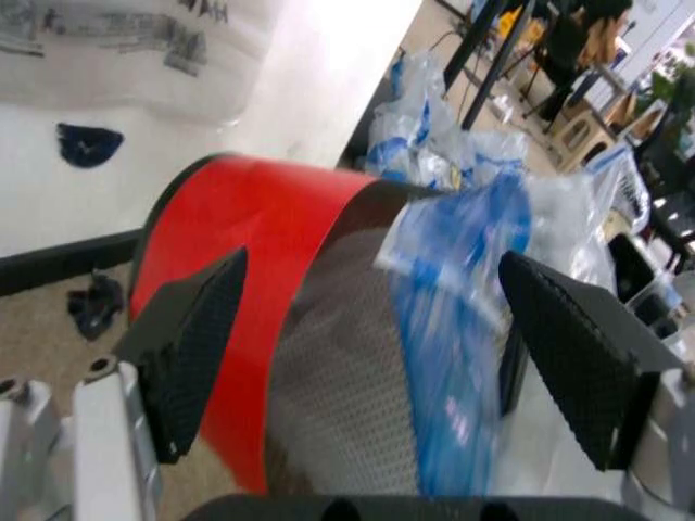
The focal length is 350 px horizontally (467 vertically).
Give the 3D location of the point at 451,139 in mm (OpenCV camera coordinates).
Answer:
(343, -310, 1164)

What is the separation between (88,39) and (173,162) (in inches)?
6.93

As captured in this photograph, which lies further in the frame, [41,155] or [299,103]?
[299,103]

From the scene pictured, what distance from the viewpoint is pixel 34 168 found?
370mm

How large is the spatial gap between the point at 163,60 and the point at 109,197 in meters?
0.167

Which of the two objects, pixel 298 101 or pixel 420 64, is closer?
pixel 298 101

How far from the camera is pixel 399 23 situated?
25.19 inches

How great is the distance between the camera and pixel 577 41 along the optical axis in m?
3.402

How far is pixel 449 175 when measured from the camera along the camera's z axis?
1.068 m

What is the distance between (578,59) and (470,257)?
4.269 m

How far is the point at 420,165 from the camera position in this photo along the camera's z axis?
3.342 feet

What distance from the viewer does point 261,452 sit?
0.626ft

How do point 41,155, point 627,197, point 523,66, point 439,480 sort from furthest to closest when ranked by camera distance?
point 523,66
point 627,197
point 41,155
point 439,480

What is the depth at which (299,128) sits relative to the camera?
634 millimetres

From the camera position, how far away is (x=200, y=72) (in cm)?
41.2

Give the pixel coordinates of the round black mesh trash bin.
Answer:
[337, 401]

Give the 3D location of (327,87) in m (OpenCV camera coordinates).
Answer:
(-0.035, -0.232, 0.614)

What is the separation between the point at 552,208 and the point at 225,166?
22.3 centimetres
